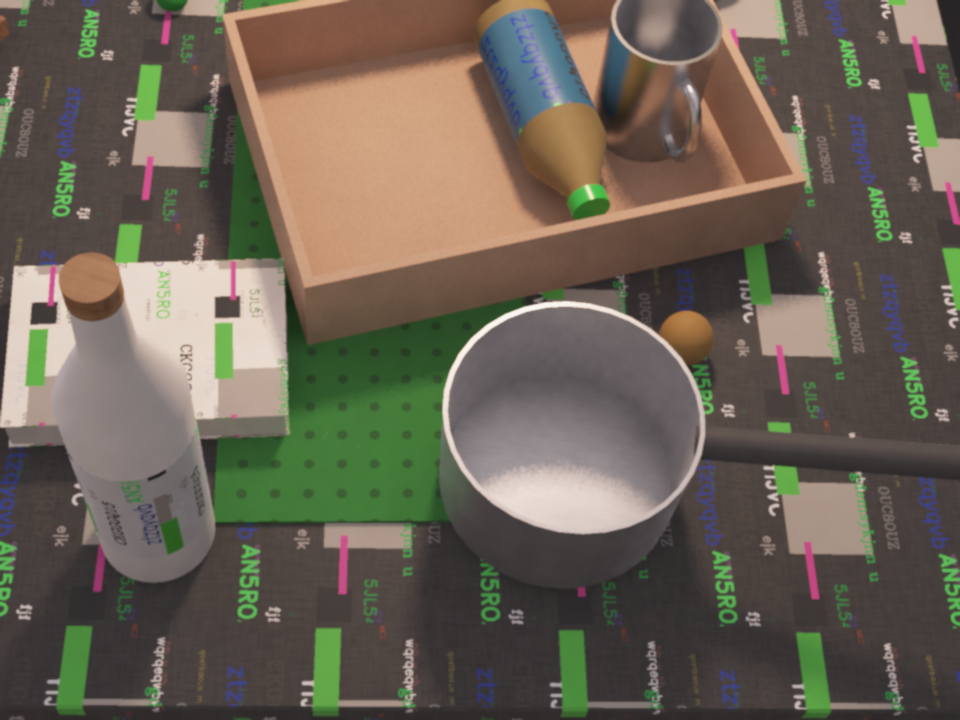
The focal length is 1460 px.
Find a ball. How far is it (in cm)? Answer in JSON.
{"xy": [688, 336], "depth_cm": 105.2}
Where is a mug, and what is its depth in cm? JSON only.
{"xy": [654, 89], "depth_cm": 109.8}
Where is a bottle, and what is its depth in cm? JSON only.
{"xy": [130, 431], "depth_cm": 79.7}
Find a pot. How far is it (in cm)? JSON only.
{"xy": [601, 444], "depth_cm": 103.6}
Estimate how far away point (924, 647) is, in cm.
98.3
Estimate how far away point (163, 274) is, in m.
1.052
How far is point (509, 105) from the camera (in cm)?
113.5
